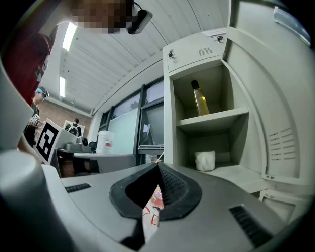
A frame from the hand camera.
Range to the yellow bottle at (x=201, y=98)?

282 mm.

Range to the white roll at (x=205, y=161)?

279 mm.

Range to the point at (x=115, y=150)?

1890 mm.

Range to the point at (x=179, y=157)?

332 mm.

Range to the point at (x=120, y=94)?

2206 mm.

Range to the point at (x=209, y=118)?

235 mm.

